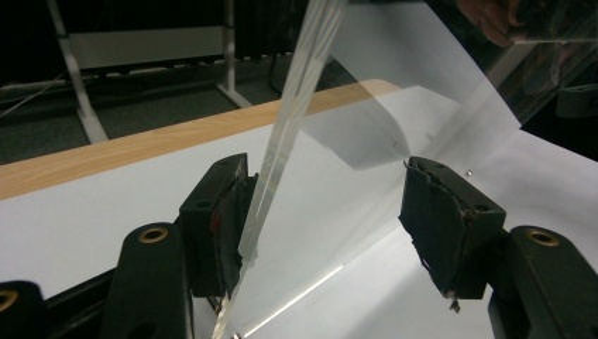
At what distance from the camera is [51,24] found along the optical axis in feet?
4.106

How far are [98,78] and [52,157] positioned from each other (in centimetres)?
179.6

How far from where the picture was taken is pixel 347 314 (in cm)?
21.4

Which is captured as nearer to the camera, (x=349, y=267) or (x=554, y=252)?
(x=554, y=252)

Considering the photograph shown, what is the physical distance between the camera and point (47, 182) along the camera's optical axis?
300 millimetres

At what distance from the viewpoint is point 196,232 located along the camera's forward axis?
0.071 meters

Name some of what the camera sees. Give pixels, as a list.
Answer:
- clear wall (282, 150)

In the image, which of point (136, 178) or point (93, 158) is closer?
point (136, 178)

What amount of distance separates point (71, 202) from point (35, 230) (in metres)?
0.034

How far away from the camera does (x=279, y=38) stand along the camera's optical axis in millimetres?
2247

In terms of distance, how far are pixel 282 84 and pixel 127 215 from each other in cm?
195.8

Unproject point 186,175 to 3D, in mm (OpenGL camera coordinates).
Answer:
(-113, -6, -308)

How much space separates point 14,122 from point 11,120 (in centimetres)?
2.6

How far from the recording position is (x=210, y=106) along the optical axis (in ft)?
5.992

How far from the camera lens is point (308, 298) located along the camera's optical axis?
21.9cm

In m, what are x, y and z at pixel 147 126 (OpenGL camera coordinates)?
(-0.785, 0.225, -1.578)

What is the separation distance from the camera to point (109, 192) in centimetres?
27.6

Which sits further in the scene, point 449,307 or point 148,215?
point 148,215
